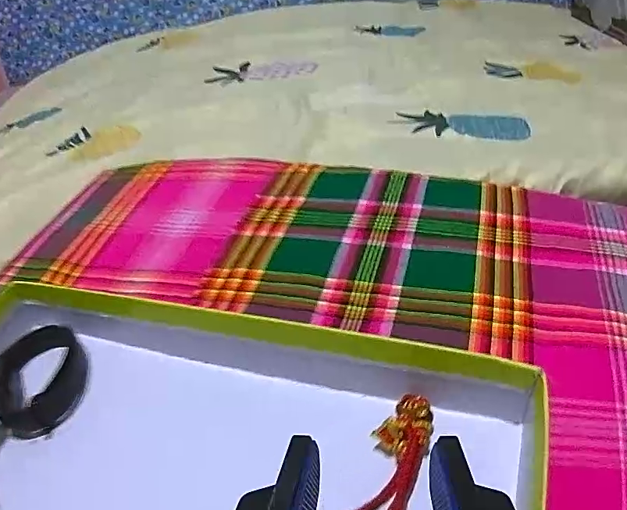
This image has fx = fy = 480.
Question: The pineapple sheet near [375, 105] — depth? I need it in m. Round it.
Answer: Estimated at 0.65 meters.

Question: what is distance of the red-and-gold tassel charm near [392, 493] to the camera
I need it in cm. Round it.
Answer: It's about 15 centimeters away.

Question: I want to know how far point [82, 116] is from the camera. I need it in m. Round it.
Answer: About 0.80 meters.

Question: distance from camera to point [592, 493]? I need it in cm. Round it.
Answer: Depth: 14 centimeters.

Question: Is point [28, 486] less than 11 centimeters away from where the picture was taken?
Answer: No

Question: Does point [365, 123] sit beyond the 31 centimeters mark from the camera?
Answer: Yes

